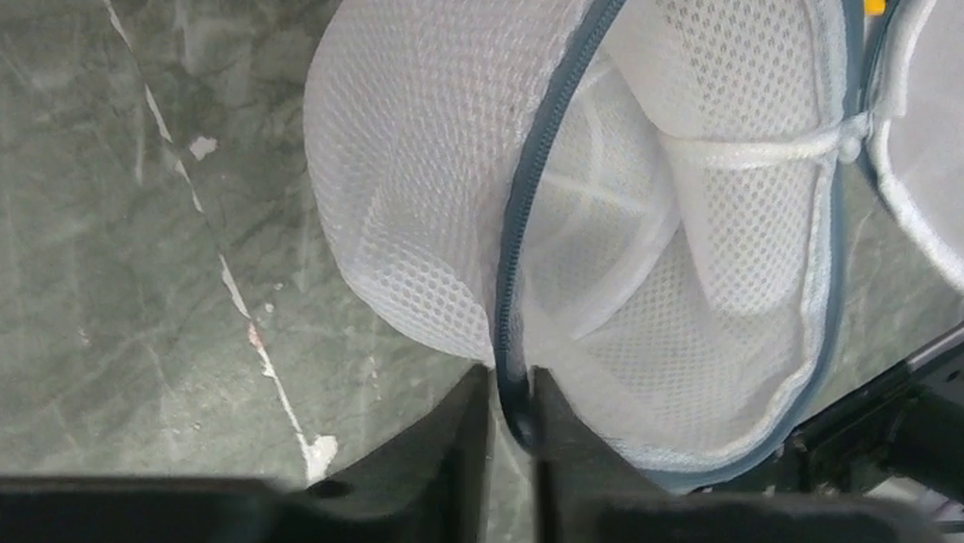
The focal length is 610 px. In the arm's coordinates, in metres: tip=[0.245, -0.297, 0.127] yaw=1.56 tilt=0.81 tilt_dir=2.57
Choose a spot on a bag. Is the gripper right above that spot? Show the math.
Bag: pixel (596, 194)
Going straight down, the gripper lands at: (383, 291)
Error right in the picture ≈ 0.056 m
Error up in the picture ≈ 0.042 m
Picture right, in the arm's axes = (cos(yaw), sin(yaw)) = (cos(1.56), sin(1.56)) = (0.011, 1.000)
Picture up, in the arm's axes = (-sin(yaw), cos(yaw)) = (-1.000, 0.011)
Move = error right × picture right + error up × picture up = 0.056 × (0.011, 1.000) + 0.042 × (-1.000, 0.011) = (-0.041, 0.056) m
New position = tip + move = (0.245, -0.297) + (-0.041, 0.056) = (0.204, -0.241) m
Distance to move = √((-0.041)² + 0.056²) = 0.069 m
Lined up (within 0.02 m)? 0.069 ≥ 0.02, so no
